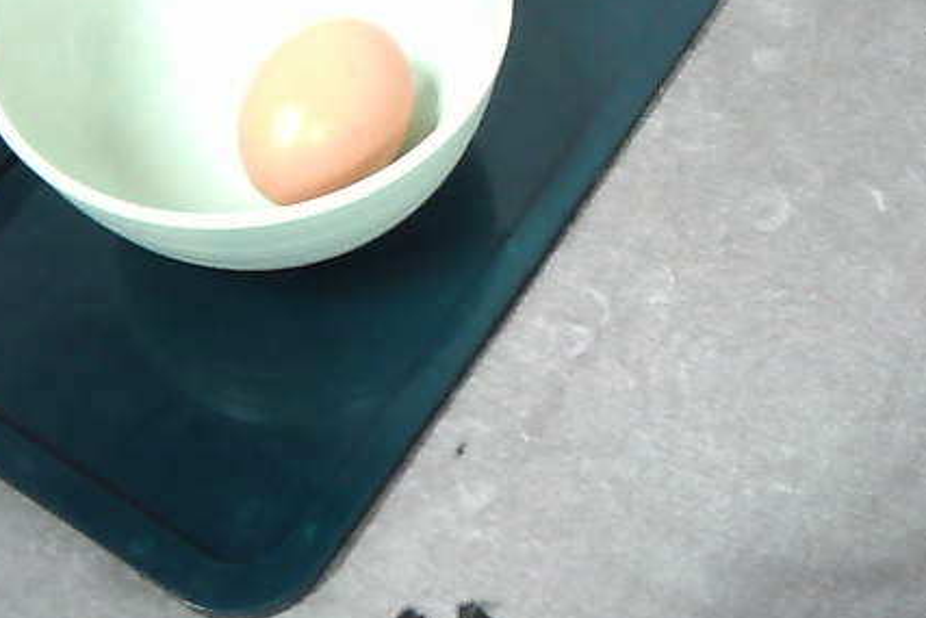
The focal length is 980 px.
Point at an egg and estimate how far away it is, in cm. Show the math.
Position in the image: (330, 98)
Opposite edges: (239, 151), (407, 67)
Span in pixels = √((407 − 239)² + (151 − 67)²) = 188 px
Physical span ≈ 5.1 cm
Depth = focal length × physical span ÷ span in pixels = 980 × 5.1 ÷ 188 = 26.6 cm
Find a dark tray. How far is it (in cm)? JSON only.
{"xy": [215, 419], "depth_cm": 26.5}
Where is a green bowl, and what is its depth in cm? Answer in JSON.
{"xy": [133, 7], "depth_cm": 28.7}
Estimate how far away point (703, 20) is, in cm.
31.1
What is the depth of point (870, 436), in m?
0.261
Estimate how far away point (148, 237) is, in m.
0.239
